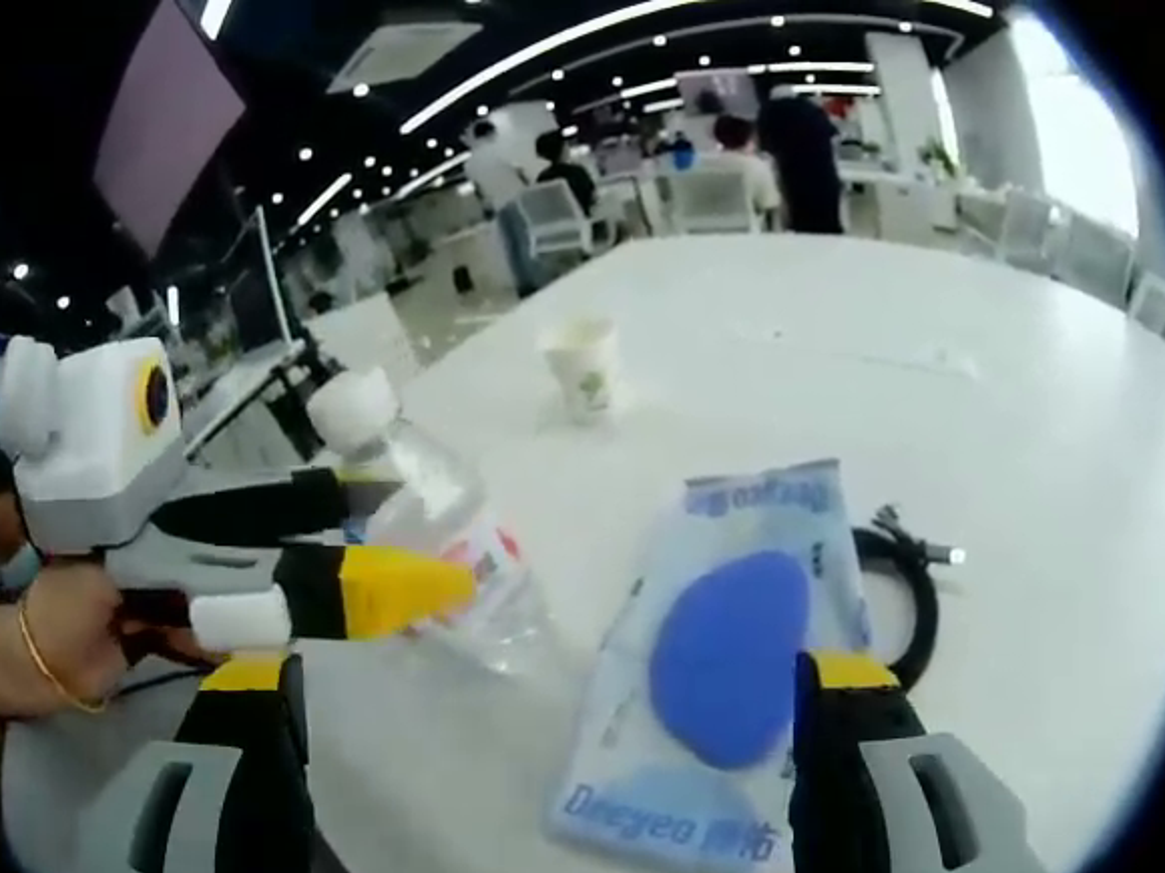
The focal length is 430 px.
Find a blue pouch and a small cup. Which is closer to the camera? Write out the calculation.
Blue pouch: pixel (681, 773), depth ≈ 13.9 cm
Small cup: pixel (583, 352), depth ≈ 33.9 cm
Compare the depths: 13.9 < 33.9
Closer to the camera: blue pouch
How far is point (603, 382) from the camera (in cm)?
36.0
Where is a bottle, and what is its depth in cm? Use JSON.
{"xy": [436, 512], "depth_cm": 14.6}
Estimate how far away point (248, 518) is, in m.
0.154
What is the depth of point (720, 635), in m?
0.181
